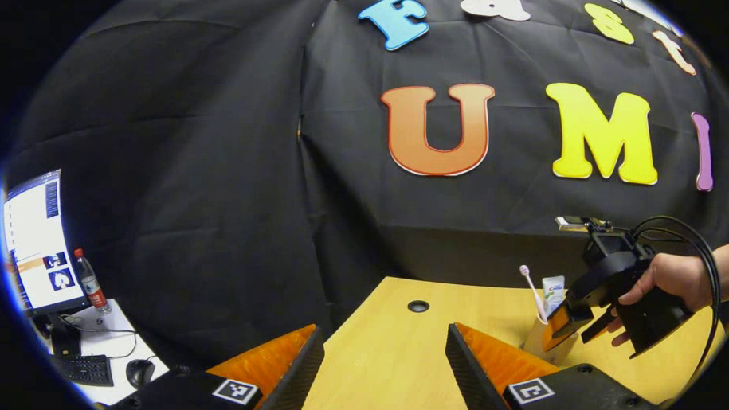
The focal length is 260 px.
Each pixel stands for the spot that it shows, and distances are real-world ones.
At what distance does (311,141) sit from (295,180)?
146 millimetres

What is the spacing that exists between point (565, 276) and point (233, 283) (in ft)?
3.048

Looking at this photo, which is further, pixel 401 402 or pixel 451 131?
pixel 451 131

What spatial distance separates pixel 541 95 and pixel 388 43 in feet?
1.678

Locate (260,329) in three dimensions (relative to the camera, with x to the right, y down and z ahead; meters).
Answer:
(-0.332, 0.418, 0.639)

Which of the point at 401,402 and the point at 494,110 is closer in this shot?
the point at 401,402

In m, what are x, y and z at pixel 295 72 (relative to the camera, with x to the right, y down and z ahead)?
(-0.245, -0.510, 0.722)

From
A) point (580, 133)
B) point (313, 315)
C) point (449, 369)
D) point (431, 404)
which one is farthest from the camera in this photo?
point (313, 315)

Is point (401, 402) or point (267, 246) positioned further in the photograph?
point (267, 246)

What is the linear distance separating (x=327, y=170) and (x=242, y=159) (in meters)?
0.257

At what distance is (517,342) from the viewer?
0.355 meters

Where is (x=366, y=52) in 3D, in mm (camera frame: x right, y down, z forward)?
(-12, -583, 708)

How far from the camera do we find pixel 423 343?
39.8 cm

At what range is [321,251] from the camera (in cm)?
80.3

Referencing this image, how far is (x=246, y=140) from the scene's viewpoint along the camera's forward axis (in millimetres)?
631

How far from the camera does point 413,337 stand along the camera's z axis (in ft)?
1.381

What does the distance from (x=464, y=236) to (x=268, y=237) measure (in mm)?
544

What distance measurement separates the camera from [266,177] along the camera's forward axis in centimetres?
68.4

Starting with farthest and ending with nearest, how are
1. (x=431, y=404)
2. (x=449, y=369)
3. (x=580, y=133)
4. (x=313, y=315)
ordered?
(x=313, y=315)
(x=580, y=133)
(x=449, y=369)
(x=431, y=404)

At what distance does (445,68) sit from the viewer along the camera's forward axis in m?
0.613

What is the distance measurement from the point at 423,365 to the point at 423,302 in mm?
233

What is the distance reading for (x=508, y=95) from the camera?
544 millimetres

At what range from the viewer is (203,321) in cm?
52.1
